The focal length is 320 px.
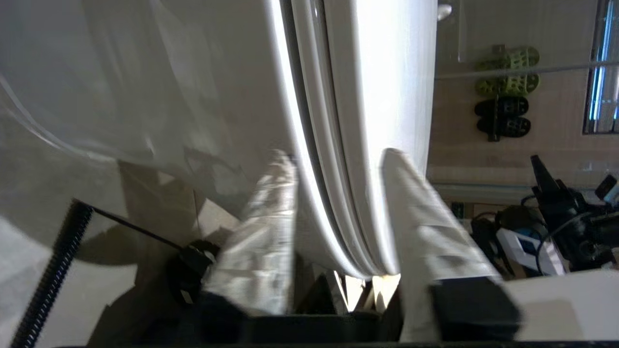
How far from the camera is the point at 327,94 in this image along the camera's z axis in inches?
6.17

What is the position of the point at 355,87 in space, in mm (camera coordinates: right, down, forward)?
(22, -46, 153)

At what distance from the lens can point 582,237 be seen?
541 millimetres

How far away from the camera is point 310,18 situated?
0.136 meters

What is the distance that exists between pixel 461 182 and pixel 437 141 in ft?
0.821

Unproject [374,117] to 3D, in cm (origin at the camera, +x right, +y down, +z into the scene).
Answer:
(3.4, -3.4, 17.1)

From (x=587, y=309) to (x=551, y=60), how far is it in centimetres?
146.6

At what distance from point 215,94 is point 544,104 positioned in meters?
1.704

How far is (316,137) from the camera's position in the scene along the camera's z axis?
0.562 feet

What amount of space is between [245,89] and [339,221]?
0.110 metres

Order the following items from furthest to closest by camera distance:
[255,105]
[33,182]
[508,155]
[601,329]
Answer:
[508,155]
[33,182]
[601,329]
[255,105]

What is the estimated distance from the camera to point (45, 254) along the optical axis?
1.320 ft

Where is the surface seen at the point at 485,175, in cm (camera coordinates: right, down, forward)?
(87.7, -2.4, 155.6)

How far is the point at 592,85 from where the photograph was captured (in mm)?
1339

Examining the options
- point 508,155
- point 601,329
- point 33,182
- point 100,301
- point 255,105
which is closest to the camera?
point 255,105

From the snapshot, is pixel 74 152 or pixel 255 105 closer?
pixel 255 105

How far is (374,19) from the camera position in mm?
157

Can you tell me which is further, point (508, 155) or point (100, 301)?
point (508, 155)

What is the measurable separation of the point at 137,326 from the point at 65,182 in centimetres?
27.1

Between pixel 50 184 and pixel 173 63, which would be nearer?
pixel 173 63

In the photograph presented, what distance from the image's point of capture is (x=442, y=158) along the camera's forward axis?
1661 mm

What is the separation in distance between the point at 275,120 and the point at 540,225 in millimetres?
606

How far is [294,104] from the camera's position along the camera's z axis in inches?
6.27
